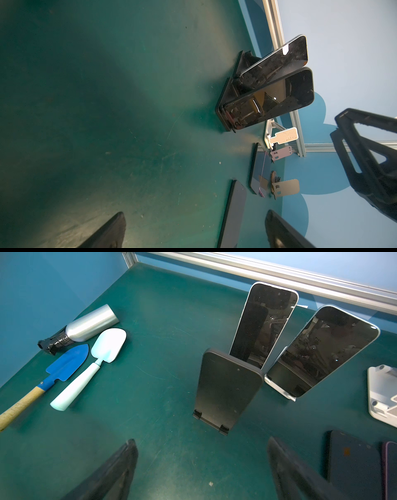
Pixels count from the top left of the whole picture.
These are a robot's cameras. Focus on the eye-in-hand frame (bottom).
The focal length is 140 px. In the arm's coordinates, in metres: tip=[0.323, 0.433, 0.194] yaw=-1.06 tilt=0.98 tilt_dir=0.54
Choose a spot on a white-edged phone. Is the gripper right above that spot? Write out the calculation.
White-edged phone: pixel (265, 325)
Where the gripper would land: (202, 449)
Offset right in the image ≈ 0.110 m
Offset up in the image ≈ 0.168 m
Image right, in the arm's axes = (cos(yaw), sin(yaw)) = (cos(-1.06), sin(-1.06)) = (0.489, -0.872)
Image up, in the arm's axes = (-sin(yaw), cos(yaw)) = (0.872, 0.489)
Move = offset right × image right + offset up × image up = 0.110 × (0.489, -0.872) + 0.168 × (0.872, 0.489) = (0.200, -0.014) m
New position = tip + move = (0.323, 0.433) + (0.200, -0.014) = (0.523, 0.419) m
Distance to move = √(0.200² + (-0.014)²) = 0.200 m
Lined up (within 0.02 m)? 0.200 ≥ 0.02, so no
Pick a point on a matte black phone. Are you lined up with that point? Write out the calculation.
Matte black phone: pixel (228, 385)
Where the gripper would land: (202, 449)
Offset right in the image ≈ 0.035 m
Offset up in the image ≈ 0.064 m
Image right, in the arm's axes = (cos(yaw), sin(yaw)) = (cos(-1.06), sin(-1.06)) = (0.489, -0.872)
Image up, in the arm's axes = (-sin(yaw), cos(yaw)) = (0.872, 0.489)
Move = offset right × image right + offset up × image up = 0.035 × (0.489, -0.872) + 0.064 × (0.872, 0.489) = (0.073, 0.001) m
New position = tip + move = (0.323, 0.433) + (0.073, 0.001) = (0.396, 0.434) m
Distance to move = √(0.073² + 0.001²) = 0.073 m
Lined up (within 0.02 m)? 0.073 ≥ 0.02, so no
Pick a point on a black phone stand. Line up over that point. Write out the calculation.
Black phone stand: pixel (224, 429)
Where the gripper would land: (202, 449)
Offset right in the image ≈ 0.038 m
Offset up in the image ≈ 0.028 m
Image right, in the arm's axes = (cos(yaw), sin(yaw)) = (cos(-1.06), sin(-1.06)) = (0.489, -0.872)
Image up, in the arm's axes = (-sin(yaw), cos(yaw)) = (0.872, 0.489)
Move = offset right × image right + offset up × image up = 0.038 × (0.489, -0.872) + 0.028 × (0.872, 0.489) = (0.043, -0.019) m
New position = tip + move = (0.323, 0.433) + (0.043, -0.019) = (0.366, 0.414) m
Distance to move = √(0.043² + (-0.019)²) = 0.047 m
Lined up to begin with (within 0.02 m)? 0.047 ≥ 0.02, so no
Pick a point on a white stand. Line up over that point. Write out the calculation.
White stand: pixel (281, 390)
Where the gripper would land: (202, 449)
Offset right in the image ≈ 0.157 m
Offset up in the image ≈ 0.094 m
Image right, in the arm's axes = (cos(yaw), sin(yaw)) = (cos(-1.06), sin(-1.06)) = (0.489, -0.872)
Image up, in the arm's axes = (-sin(yaw), cos(yaw)) = (0.872, 0.489)
Move = offset right × image right + offset up × image up = 0.157 × (0.489, -0.872) + 0.094 × (0.872, 0.489) = (0.159, -0.091) m
New position = tip + move = (0.323, 0.433) + (0.159, -0.091) = (0.482, 0.342) m
Distance to move = √(0.159² + (-0.091)²) = 0.183 m
Lined up to begin with (within 0.02 m)? 0.183 ≥ 0.02, so no
